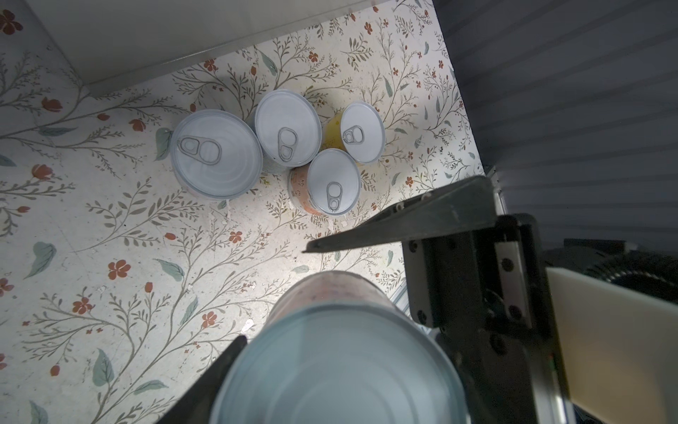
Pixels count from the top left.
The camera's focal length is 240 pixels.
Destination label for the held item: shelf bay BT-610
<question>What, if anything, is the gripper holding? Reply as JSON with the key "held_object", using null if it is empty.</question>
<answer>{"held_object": "can"}</answer>
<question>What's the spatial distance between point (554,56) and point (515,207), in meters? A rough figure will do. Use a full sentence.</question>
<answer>The vector from point (554,56) to point (515,207) has a length of 0.34 metres.</answer>
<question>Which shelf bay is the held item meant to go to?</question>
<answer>Shelf bay BT-610</answer>
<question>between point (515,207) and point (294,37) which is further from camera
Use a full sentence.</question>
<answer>Of point (515,207) and point (294,37), the one with the larger depth is point (515,207).</answer>
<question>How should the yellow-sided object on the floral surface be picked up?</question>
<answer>Grip its sides, avoiding the pull tab</answer>
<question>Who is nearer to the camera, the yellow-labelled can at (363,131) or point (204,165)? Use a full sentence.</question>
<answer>The yellow-labelled can at (363,131) and point (204,165) differ in depth, and the closer of them is point (204,165).</answer>
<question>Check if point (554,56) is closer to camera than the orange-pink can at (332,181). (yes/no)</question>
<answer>No</answer>
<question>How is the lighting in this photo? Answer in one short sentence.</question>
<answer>The lighting is uneven, with a brighter patterned surface and dim, shadowy edges.</answer>
